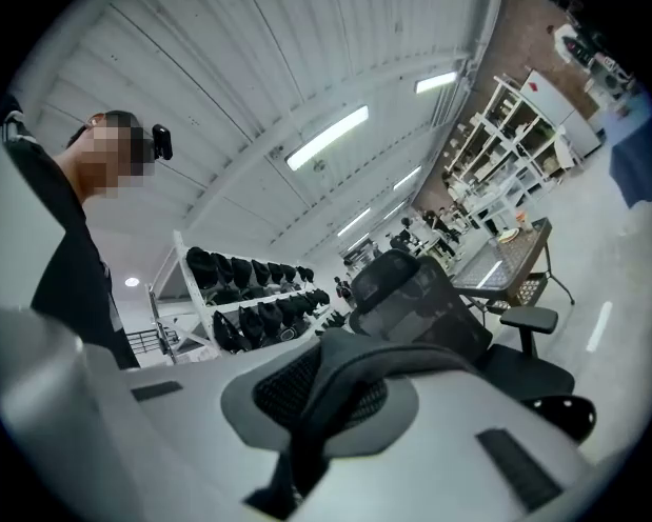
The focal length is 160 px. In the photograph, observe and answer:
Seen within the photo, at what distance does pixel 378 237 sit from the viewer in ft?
17.384

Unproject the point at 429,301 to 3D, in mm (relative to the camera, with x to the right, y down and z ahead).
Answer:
(485, 190, 661)

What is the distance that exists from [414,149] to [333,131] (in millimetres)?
3354

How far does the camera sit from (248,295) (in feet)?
4.441

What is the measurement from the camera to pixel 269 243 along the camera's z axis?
3.487 meters

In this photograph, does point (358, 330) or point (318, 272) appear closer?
point (358, 330)

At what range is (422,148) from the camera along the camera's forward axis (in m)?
3.644

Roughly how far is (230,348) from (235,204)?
2.027m

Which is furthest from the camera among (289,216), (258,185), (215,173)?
(289,216)

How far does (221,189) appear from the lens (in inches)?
59.10

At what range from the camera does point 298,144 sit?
1837 mm

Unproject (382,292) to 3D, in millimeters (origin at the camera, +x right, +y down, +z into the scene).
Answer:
(273, 149, 733)

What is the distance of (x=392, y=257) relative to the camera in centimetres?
73.4

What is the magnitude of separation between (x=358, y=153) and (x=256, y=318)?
320.8 centimetres

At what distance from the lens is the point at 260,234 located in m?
3.000

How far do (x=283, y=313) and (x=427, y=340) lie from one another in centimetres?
102.2

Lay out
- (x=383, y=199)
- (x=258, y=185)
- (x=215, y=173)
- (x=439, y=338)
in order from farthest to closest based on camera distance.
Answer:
(x=383, y=199) → (x=258, y=185) → (x=215, y=173) → (x=439, y=338)

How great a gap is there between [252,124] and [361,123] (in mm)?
1757

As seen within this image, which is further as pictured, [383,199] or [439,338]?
[383,199]

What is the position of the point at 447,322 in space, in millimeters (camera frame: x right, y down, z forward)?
(550, 279, 595)

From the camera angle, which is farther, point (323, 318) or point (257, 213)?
point (257, 213)

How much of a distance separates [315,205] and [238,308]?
9.593ft

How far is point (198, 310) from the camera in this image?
26.23 inches
